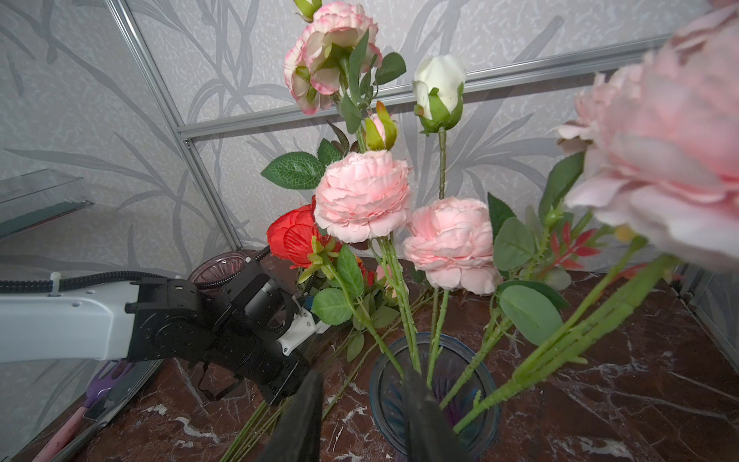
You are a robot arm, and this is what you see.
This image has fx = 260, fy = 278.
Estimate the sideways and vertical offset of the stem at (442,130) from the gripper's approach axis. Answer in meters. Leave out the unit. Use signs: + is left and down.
[-0.082, -0.058]
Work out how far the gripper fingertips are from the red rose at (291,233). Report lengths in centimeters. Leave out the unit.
17.5
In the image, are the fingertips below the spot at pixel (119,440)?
no
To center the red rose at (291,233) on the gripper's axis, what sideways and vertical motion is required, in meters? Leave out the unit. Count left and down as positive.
[0.063, 0.025]
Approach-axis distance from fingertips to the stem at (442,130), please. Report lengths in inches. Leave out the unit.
7.8
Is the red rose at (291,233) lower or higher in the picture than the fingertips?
higher
